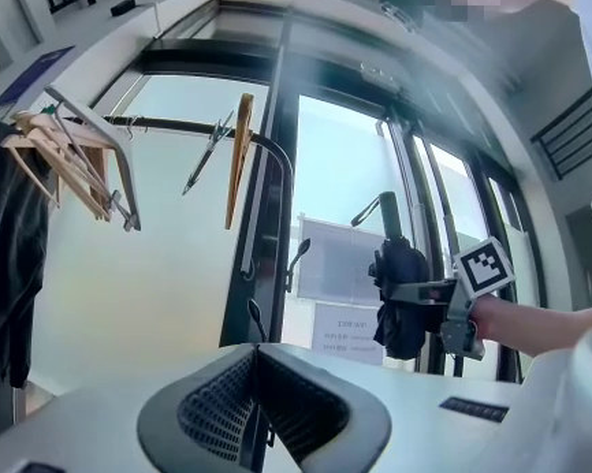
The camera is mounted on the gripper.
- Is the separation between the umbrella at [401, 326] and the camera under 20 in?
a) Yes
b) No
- a)
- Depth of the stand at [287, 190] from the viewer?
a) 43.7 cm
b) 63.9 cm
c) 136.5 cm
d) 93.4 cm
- a)
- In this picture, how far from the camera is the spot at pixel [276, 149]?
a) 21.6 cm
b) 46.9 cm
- b)
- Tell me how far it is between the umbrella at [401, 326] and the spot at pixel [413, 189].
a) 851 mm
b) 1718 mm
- a)
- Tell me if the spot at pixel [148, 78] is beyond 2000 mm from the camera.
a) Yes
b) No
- b)
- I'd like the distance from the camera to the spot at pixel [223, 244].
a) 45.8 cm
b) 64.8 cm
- b)
